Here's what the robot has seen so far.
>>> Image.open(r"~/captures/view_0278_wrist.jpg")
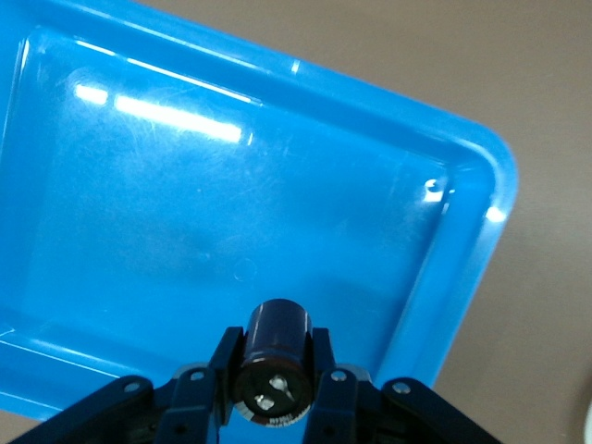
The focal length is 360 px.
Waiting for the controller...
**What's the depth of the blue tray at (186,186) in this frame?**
9.2 inches

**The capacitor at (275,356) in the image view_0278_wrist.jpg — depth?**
5.1 inches

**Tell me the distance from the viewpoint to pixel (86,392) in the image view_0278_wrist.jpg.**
9.6 inches

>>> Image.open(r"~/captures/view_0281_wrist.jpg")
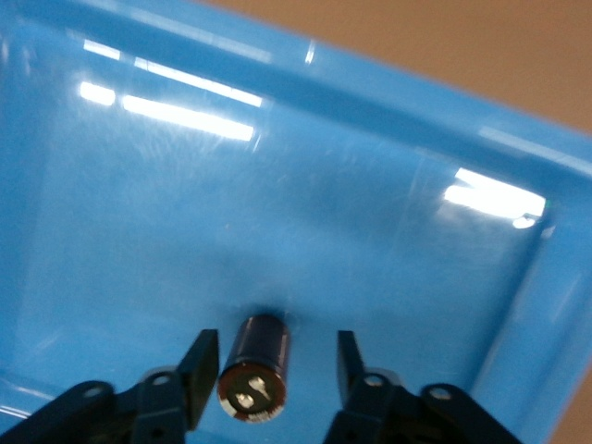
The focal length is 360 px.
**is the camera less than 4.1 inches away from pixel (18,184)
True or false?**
false

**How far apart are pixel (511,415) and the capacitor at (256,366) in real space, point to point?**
5.4 inches

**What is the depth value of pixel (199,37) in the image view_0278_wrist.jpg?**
7.4 inches

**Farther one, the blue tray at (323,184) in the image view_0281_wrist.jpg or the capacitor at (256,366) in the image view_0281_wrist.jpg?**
the blue tray

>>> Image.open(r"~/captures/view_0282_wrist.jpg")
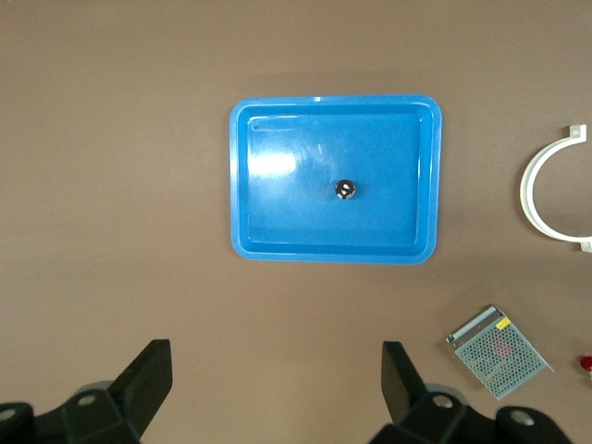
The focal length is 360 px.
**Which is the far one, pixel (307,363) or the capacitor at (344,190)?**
pixel (307,363)

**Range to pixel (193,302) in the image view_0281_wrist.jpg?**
7.7 inches

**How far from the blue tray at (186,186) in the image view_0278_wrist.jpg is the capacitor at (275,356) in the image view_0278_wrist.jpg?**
5.6 inches

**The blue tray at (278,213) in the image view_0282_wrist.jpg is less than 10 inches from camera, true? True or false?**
false

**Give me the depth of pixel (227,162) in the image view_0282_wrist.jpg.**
24.2 inches

